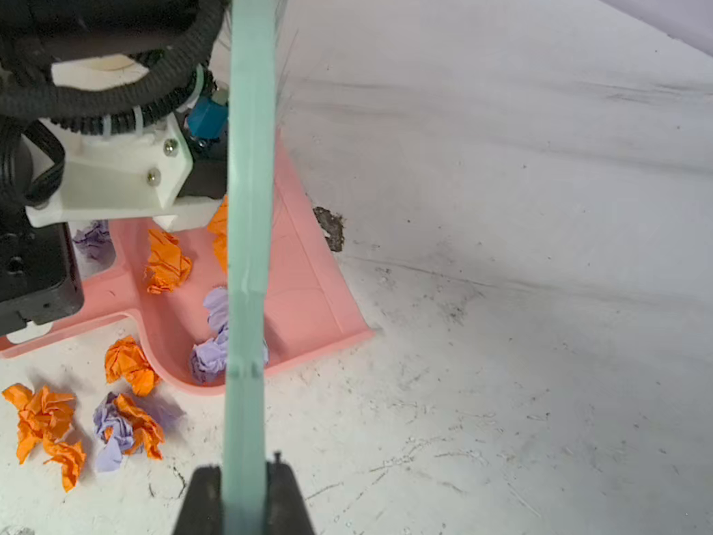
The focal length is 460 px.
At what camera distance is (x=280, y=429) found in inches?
10.41

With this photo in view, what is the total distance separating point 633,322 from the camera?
1.034 ft

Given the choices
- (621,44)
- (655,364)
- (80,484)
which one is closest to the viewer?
(80,484)

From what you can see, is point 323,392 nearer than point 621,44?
Yes

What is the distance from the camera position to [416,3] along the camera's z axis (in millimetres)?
377

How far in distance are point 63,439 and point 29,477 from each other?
0.085 feet

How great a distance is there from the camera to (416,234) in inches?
12.36

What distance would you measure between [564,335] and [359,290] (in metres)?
0.12

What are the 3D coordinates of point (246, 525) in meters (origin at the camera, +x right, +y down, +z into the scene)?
(-0.019, 0.040, 0.078)

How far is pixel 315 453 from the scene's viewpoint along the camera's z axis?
0.26m

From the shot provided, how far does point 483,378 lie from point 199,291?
17.1cm

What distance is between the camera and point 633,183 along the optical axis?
1.135ft

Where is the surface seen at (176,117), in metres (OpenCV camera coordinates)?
(-0.076, -0.060, 0.180)

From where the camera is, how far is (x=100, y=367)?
257 mm

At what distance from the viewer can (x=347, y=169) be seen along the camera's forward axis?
0.32 metres

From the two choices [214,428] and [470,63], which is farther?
[470,63]

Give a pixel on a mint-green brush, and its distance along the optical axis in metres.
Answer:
[247,255], 0.092 metres

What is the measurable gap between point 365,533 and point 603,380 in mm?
152
